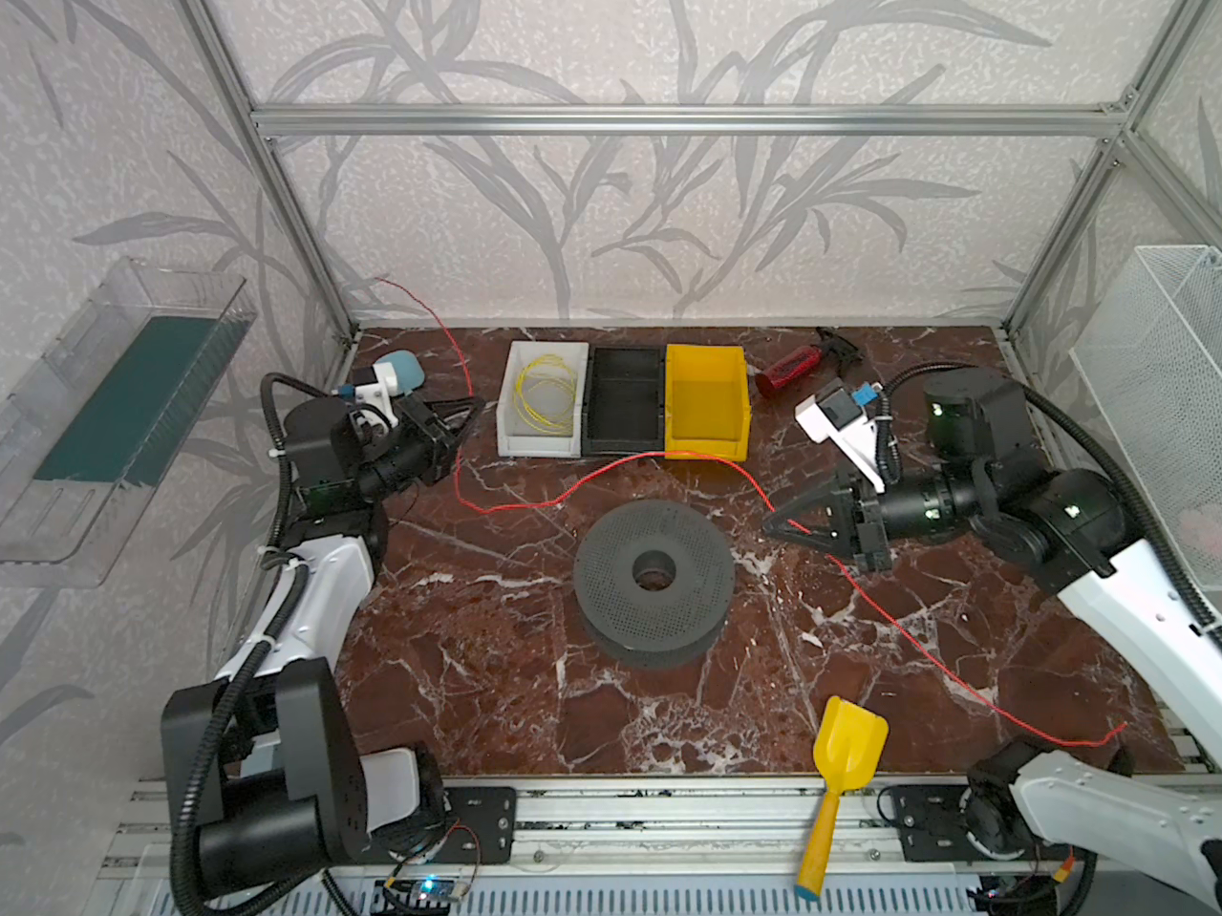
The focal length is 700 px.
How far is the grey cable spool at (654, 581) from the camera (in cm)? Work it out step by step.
Real span: about 21.0 cm
Edge pixels: (594, 521), (714, 641)
Span in the image = sqrt((714 - 594)^2 + (641 - 521)^2) = 170 px
Distance = focal length * real span / span in the image = 700 * 21.0 / 170 = 86.5 cm
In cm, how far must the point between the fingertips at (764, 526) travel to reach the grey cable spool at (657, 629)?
27.5
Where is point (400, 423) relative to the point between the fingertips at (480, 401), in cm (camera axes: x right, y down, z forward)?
-6.6, 2.2, -7.6
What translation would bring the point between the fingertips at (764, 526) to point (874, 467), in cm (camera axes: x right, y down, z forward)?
7.9, -5.9, -5.8
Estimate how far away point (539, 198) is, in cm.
108.9
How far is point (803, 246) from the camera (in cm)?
116.9
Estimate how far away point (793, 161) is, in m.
1.044
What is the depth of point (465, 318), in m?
1.279
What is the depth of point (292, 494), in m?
0.653
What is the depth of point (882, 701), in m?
0.840
